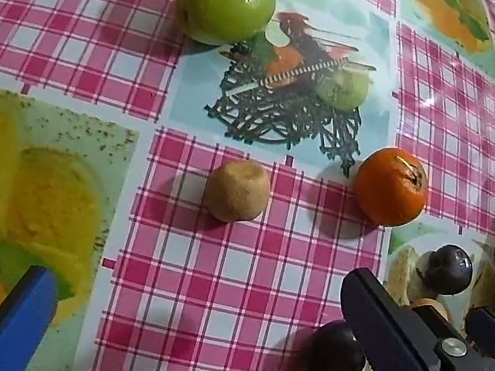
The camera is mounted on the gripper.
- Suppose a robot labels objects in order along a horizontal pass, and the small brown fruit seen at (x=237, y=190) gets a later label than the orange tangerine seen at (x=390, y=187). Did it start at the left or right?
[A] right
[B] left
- A
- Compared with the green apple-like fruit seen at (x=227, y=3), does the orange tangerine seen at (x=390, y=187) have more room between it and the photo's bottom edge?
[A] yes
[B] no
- B
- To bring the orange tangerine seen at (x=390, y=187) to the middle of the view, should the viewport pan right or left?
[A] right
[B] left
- A
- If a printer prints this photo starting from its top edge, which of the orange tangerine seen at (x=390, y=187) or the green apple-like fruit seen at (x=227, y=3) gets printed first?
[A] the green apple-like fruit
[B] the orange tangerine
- A
